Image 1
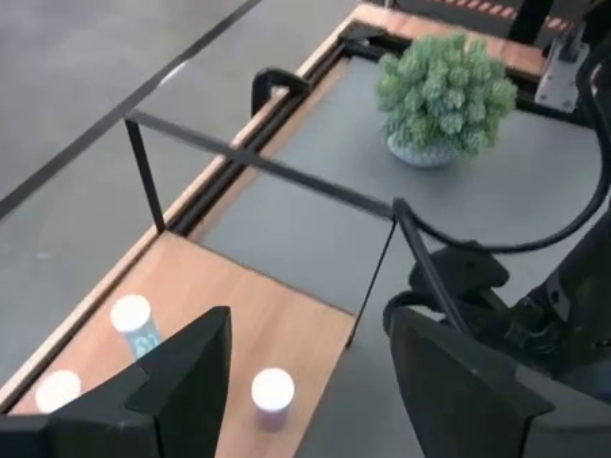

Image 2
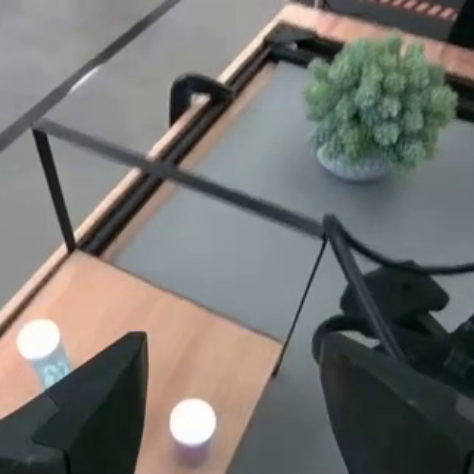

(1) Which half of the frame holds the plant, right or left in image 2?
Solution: right
